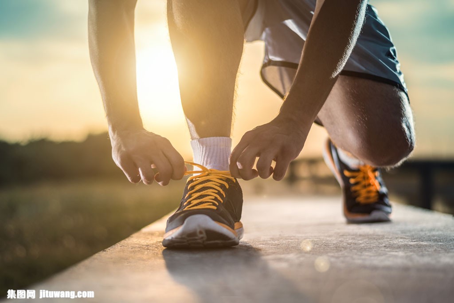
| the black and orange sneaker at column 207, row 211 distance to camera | 94.4 centimeters. |
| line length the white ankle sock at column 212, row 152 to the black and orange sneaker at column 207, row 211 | 14.9 centimeters. |
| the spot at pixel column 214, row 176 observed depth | 102.2 centimeters. |
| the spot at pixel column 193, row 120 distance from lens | 111.1 centimeters. |
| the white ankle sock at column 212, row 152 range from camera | 106.3 centimeters. |
